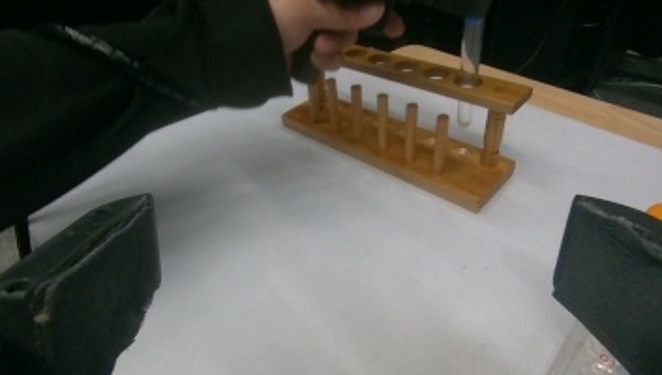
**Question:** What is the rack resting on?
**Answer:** The rack is resting on a table with a white surface.

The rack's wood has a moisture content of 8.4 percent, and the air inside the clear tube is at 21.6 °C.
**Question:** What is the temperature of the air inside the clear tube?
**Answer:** The air inside the clear tube is at 21.6 °C.

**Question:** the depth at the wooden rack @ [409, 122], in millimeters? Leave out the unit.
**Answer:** 346

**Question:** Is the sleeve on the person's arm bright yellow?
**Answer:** No, it's dark.

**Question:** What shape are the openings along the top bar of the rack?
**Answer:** Round

